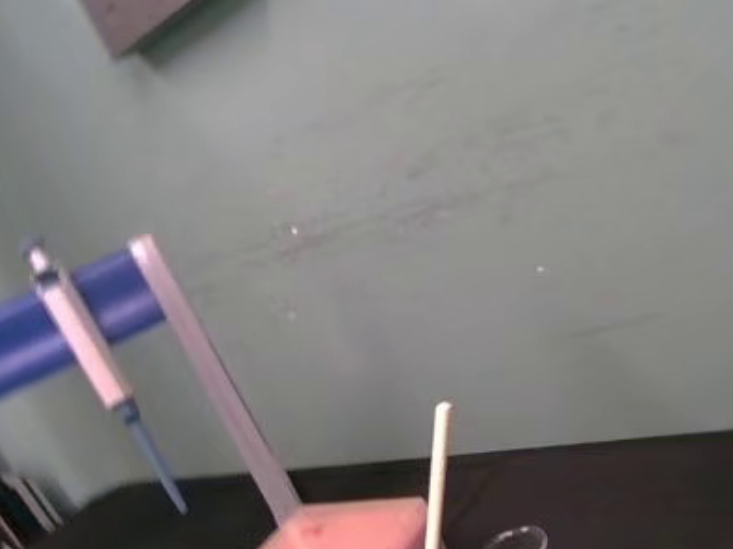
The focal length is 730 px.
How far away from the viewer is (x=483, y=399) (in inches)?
37.02

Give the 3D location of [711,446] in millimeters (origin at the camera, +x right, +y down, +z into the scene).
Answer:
(230, 114, 457)

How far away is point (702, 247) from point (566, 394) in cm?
25.5

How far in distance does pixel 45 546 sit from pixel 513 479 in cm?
62.0

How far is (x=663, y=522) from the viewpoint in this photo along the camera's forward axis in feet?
1.345

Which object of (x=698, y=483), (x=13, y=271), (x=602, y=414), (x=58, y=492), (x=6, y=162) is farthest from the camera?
(x=58, y=492)

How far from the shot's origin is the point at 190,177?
3.488ft

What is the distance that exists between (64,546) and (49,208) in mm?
621

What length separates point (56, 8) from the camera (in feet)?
3.506

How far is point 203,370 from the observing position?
62.1 centimetres

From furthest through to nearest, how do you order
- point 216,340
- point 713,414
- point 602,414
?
point 216,340 > point 602,414 > point 713,414

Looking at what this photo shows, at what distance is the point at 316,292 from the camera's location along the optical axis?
1.023 metres

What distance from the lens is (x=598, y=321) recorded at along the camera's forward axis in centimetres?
80.0

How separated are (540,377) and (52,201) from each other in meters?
0.855

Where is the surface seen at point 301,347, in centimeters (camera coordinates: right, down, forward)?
(-9.3, 10.9, 108.8)

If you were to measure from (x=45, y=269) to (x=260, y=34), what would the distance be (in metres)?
0.429

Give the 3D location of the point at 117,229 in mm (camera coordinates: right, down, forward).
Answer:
(-384, -68, 1203)

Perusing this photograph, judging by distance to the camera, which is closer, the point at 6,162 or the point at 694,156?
the point at 694,156

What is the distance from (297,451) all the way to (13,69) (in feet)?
2.361

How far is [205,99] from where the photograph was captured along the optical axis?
0.988m

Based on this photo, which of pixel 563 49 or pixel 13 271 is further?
pixel 13 271

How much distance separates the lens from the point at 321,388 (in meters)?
1.103
